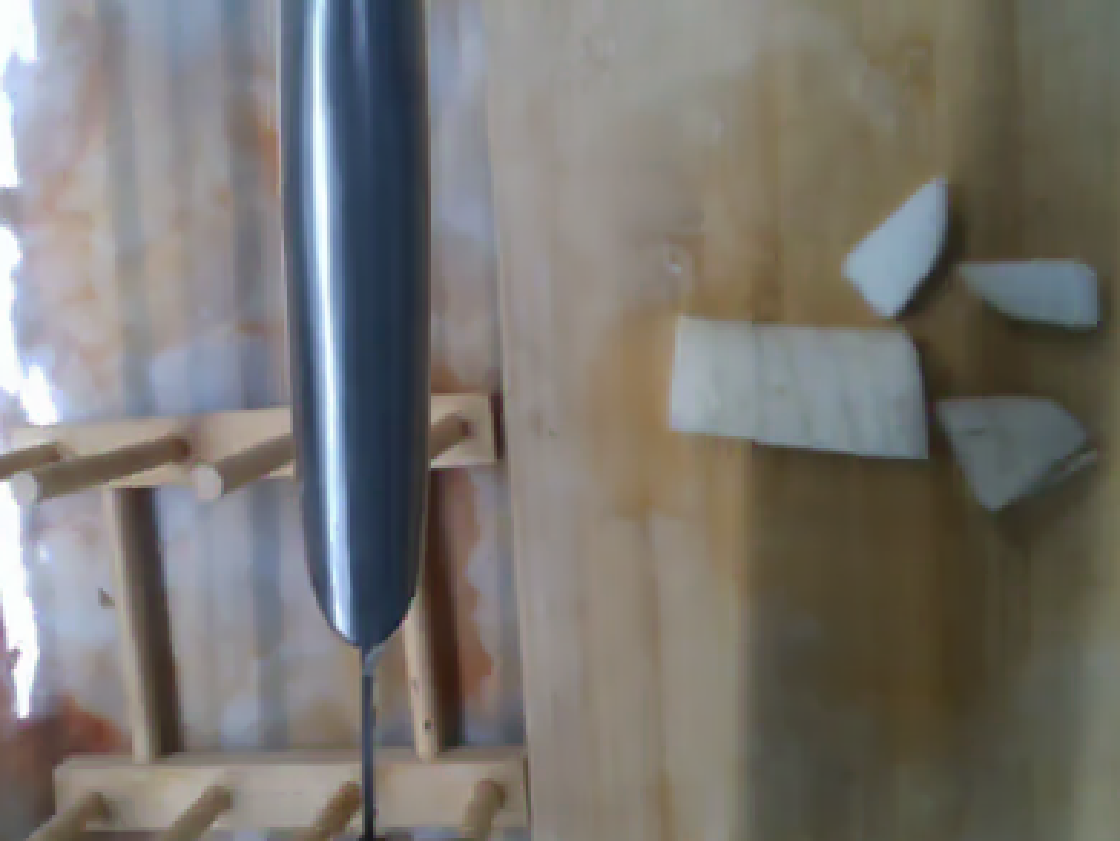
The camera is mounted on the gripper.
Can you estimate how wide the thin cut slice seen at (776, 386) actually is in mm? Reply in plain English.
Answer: The thin cut slice seen at (776, 386) is roughly 32 millimetres across.
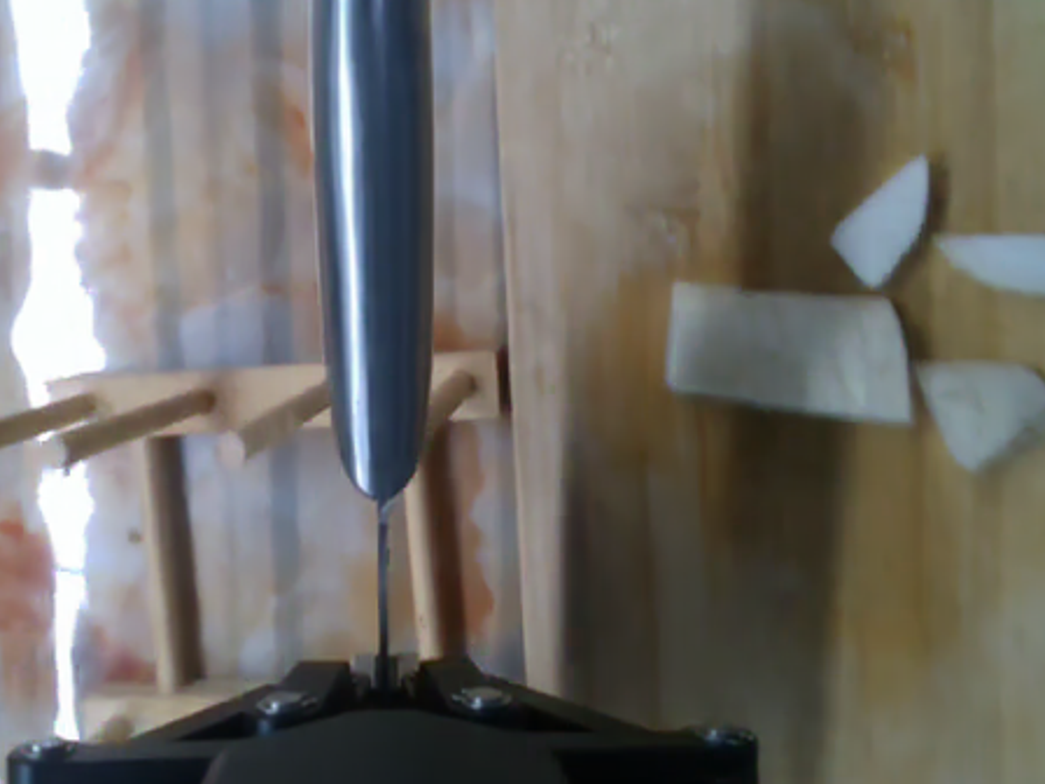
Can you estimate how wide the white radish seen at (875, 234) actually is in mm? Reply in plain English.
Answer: The white radish seen at (875, 234) is roughly 18 millimetres across.
